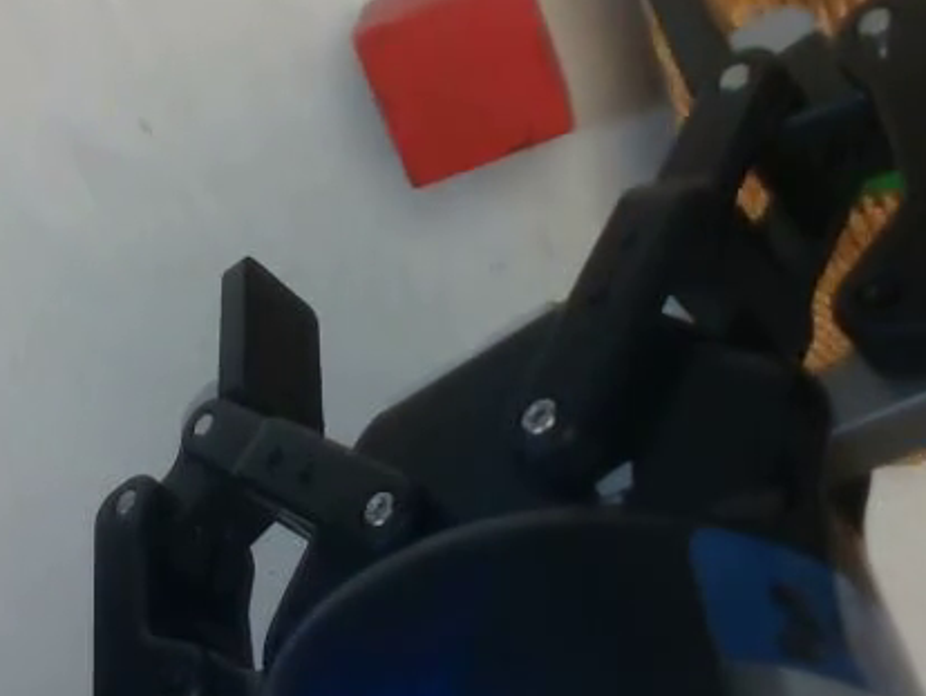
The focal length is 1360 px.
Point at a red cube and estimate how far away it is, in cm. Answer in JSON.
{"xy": [457, 45], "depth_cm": 37.2}
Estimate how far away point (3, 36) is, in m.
0.441
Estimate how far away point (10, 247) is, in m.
0.472
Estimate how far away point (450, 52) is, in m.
0.373
